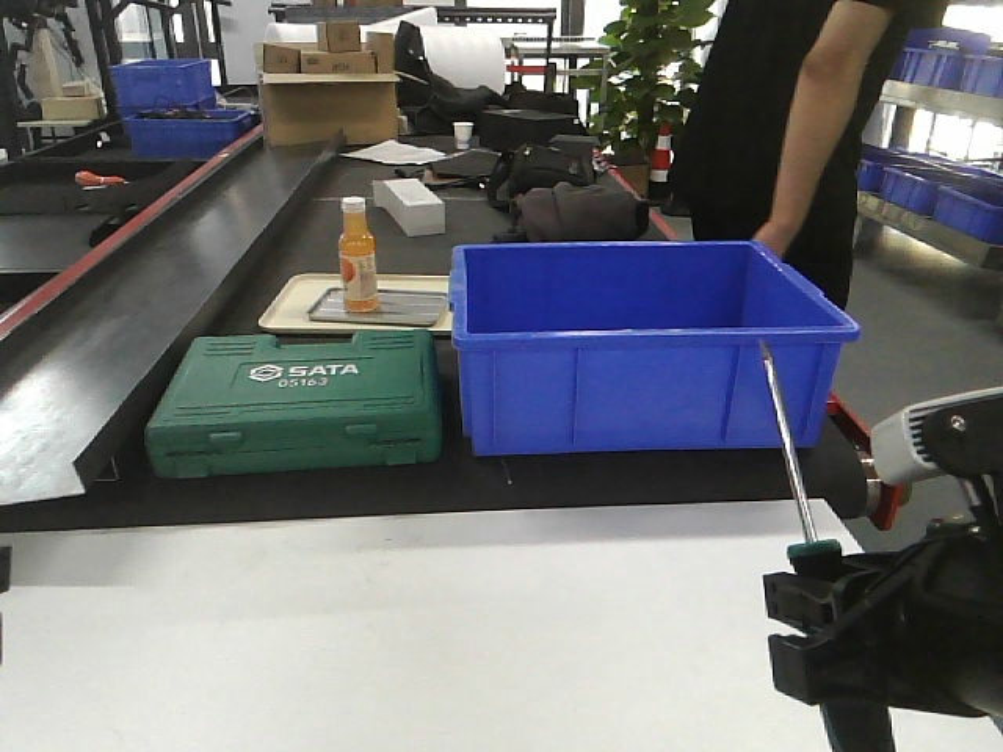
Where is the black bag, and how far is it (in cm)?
(558, 160), 214.9 cm
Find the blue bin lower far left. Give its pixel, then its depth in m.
(155, 135), 3.269 m
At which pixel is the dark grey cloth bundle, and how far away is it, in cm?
(564, 210), 160.9 cm
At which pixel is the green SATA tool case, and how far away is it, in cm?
(235, 403), 95.3 cm
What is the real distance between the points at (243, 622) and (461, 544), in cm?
24.6
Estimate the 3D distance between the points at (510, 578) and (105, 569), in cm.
44.7
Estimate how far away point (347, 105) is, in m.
2.678
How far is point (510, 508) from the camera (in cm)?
94.1
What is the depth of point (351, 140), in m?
2.776
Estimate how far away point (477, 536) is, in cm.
90.0
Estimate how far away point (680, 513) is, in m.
0.939
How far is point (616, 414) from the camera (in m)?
0.948
